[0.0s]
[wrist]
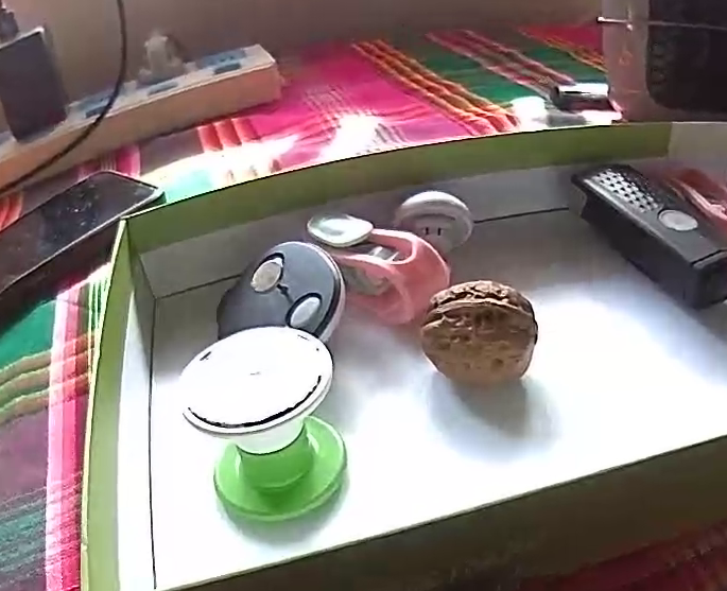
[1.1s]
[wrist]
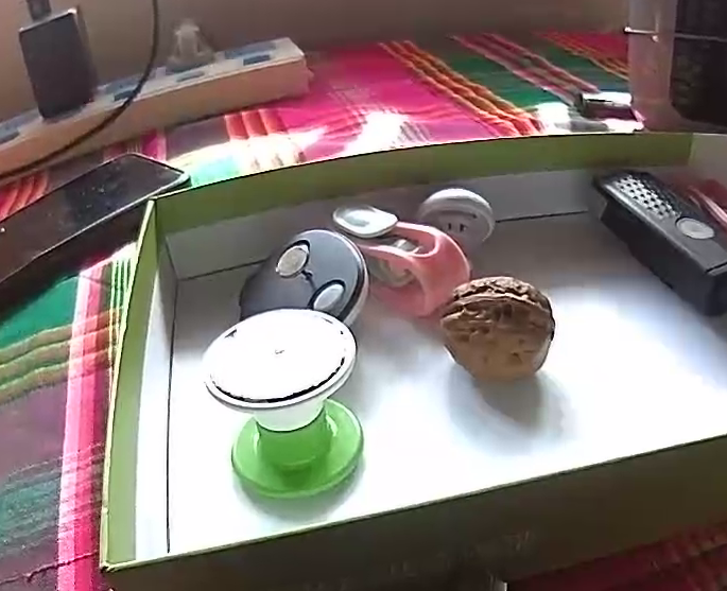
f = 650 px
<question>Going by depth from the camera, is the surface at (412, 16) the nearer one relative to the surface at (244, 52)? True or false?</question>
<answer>False</answer>
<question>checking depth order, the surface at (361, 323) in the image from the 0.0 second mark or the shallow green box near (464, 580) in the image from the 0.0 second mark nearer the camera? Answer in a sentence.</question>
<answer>The nearer to the camera, of the surface at (361, 323) in the image from the 0.0 second mark and the shallow green box near (464, 580) in the image from the 0.0 second mark, is the shallow green box near (464, 580) in the image from the 0.0 second mark.</answer>
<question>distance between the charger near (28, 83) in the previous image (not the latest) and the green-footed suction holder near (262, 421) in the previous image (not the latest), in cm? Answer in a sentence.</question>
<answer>The estimated distance from the green-footed suction holder near (262, 421) in the previous image (not the latest) to the charger near (28, 83) in the previous image (not the latest) is 35.1 cm.</answer>
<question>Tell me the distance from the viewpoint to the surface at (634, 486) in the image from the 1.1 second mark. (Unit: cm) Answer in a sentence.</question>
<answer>The camera is separated from the surface at (634, 486) in the image from the 1.1 second mark by 11.0 cm.</answer>
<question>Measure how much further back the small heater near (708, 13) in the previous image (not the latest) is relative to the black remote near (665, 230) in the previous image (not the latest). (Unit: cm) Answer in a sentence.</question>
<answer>Measured from the camera, the small heater near (708, 13) in the previous image (not the latest) sits behind the black remote near (665, 230) in the previous image (not the latest) by 8.3 cm.</answer>
